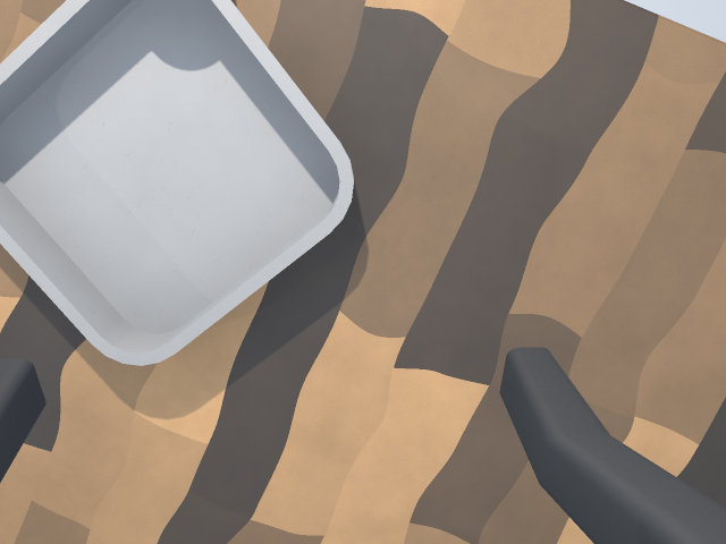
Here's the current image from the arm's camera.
Question: how far forward must the claw go to be level with the tray at [146, 168]
Answer: Along where the gripper points, the separation between its tips and the tray at [146, 168] is 245 mm.

Question: what's the in-plane offset to point [234, 467] from the tool tip's line
Answer: In its own frame, the gripper should go toward point [234, 467] by 45 mm left and 234 mm down.

Question: How far does the TCP still need to travel forward to reach the level of point [234, 467]?
Answer: Counting only the direction the gripper points, point [234, 467] is ahead of the jaw tips by 188 mm.

Question: how far ahead along the gripper direction is point [115, 373]
Answer: Along the gripper's pointing direction, point [115, 373] lies ahead of the fingertips by 211 mm.

Question: Relative to the hand, does the tray at [146, 168] fall on the left or right?
Answer: To grasp the tray at [146, 168], the jaws have to slide left.

Question: If I wanted my jaws lined up with point [115, 373], how far would I slide sideways?
Answer: The left/right gap between the gripper fingers and point [115, 373] measures 120 mm left.

